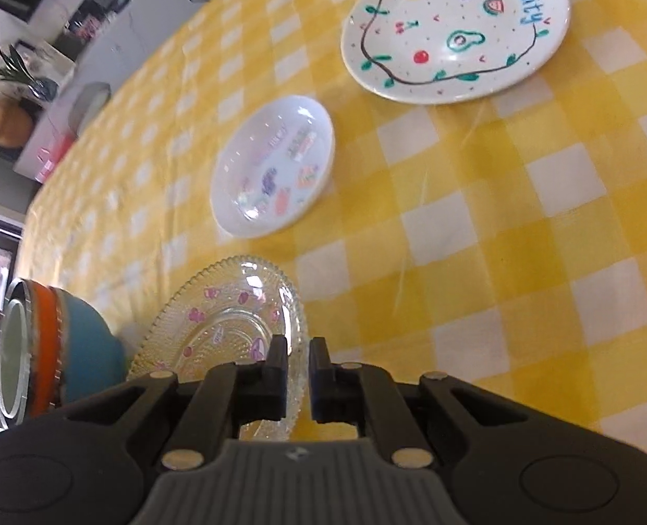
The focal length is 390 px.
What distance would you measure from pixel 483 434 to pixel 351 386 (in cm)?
4.0

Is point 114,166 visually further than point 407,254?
Yes

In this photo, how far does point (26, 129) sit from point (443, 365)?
2648 mm

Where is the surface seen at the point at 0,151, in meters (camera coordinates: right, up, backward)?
(-2.089, 0.721, -1.821)

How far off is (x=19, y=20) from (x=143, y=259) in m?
2.118

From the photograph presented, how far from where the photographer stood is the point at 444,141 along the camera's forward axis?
0.592ft

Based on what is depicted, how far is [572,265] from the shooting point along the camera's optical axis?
5.24 inches

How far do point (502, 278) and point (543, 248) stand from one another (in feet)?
0.071

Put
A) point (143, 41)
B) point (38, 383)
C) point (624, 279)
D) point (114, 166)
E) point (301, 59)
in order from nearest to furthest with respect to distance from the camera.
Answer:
point (624, 279) → point (38, 383) → point (301, 59) → point (114, 166) → point (143, 41)

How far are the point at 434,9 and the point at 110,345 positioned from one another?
0.332 meters

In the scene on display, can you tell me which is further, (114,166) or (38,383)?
(114,166)

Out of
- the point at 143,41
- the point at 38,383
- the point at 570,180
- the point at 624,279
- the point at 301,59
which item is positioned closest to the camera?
the point at 624,279

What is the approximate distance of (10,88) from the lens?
161.8cm

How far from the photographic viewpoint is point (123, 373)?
27.8 centimetres

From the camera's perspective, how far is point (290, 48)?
0.275m

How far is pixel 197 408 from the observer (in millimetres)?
73

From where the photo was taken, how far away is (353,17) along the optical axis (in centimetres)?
22.6

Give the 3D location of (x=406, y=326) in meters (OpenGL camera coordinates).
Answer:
(0.037, -0.028, -0.168)

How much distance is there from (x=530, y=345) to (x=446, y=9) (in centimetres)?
19.3

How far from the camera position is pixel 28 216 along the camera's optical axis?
69.9cm

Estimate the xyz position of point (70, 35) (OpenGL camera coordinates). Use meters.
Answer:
(-1.336, 1.217, -1.498)

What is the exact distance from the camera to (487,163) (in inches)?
6.50

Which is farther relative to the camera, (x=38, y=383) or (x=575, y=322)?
(x=38, y=383)
